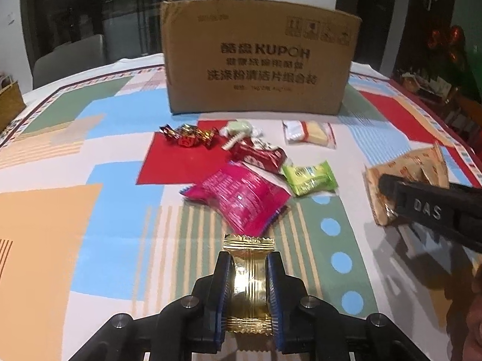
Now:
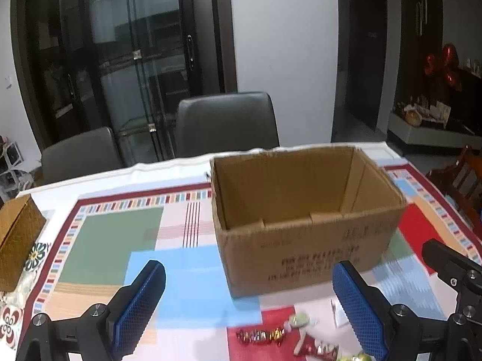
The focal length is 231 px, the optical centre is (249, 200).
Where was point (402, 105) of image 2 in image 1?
[401, 72]
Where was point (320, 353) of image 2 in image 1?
[257, 149]
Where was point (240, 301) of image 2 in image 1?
[179, 116]
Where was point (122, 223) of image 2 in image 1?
[92, 88]
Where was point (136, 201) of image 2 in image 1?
[111, 76]
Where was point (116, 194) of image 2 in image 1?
[95, 76]
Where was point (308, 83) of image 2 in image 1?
hidden
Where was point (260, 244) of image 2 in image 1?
[198, 17]
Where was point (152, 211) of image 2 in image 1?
[122, 79]
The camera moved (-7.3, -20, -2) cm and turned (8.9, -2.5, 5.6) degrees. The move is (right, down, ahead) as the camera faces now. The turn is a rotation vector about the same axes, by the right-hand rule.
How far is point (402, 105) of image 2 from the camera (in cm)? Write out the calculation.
Same point in image 1: (401, 72)
Lens distortion: too large to triangulate
Depth by eye ≈ 181.8 cm
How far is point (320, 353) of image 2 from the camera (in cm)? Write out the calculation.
Same point in image 1: (257, 149)
Lens distortion: too large to triangulate
Depth by eye ≈ 22.4 cm
